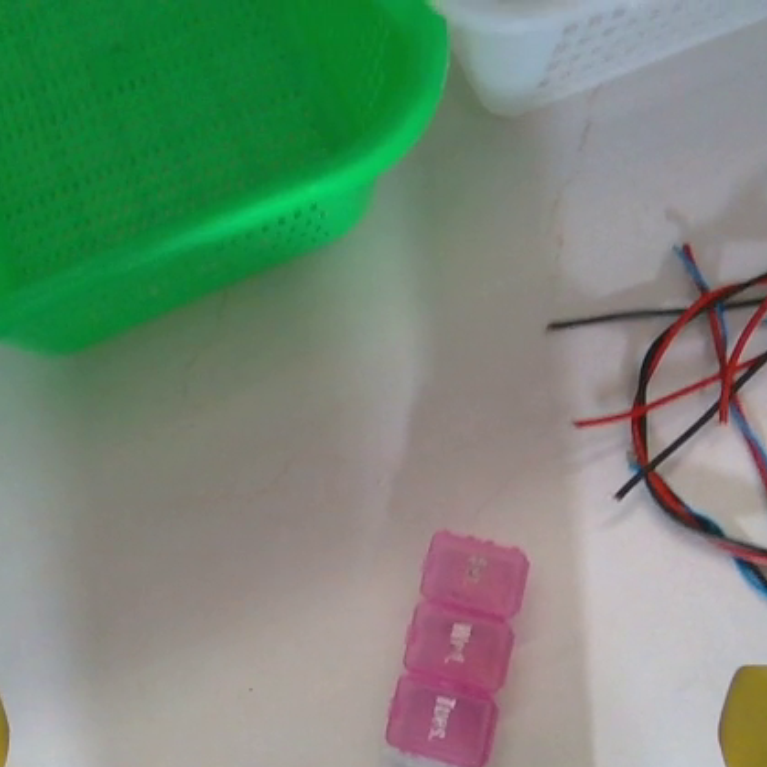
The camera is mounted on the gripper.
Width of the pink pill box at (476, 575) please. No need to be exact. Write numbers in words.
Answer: twenty-seven millimetres
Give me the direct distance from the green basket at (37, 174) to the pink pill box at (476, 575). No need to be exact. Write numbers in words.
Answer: three hundred seven millimetres
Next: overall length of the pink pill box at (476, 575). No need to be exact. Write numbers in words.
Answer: forty millimetres
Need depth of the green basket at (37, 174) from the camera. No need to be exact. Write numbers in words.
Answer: three hundred eighty-one millimetres
